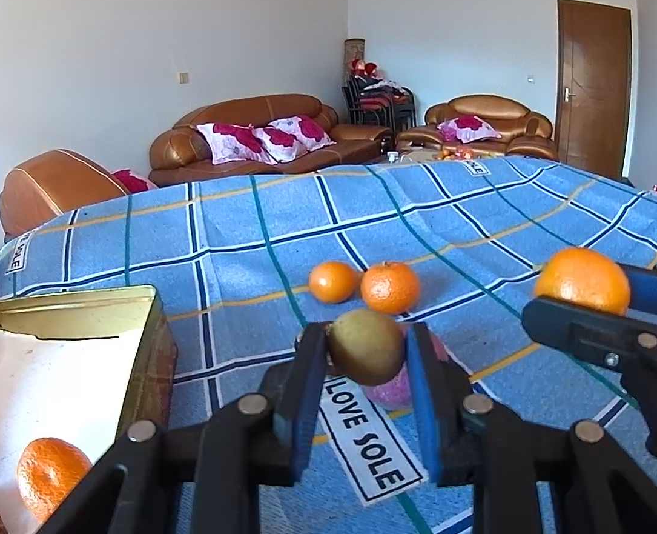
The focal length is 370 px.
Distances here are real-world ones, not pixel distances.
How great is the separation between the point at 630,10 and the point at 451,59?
7.629ft

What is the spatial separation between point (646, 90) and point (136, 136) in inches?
191.89

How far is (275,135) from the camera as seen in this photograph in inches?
102.43

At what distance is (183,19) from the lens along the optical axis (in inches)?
89.46

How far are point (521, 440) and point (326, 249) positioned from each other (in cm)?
32.7

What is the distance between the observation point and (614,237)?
0.341 m

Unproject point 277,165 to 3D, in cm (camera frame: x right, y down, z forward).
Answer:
(-35.2, -67.6, 242.3)

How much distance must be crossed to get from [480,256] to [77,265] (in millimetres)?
429

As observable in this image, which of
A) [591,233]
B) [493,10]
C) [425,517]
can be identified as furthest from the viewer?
[493,10]

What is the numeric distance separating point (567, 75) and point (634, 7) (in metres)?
1.296

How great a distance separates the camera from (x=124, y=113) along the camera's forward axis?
7.137ft

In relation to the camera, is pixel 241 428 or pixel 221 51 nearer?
pixel 241 428

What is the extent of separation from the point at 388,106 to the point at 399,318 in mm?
3826

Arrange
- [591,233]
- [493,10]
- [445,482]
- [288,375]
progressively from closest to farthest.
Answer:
[445,482] → [288,375] → [591,233] → [493,10]

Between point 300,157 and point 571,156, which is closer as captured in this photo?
point 300,157

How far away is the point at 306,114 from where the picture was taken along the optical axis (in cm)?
329.8

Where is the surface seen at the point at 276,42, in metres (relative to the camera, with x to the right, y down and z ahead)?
(-0.566, -2.191, 3.156)

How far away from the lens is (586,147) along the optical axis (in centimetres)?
327.5

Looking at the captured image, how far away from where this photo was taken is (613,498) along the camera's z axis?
4.2cm

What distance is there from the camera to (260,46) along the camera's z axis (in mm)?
2999

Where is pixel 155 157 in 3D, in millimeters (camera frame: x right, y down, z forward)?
(-1266, -759, 2380)

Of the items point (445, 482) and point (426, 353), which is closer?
point (445, 482)

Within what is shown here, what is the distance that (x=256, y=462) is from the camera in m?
0.069
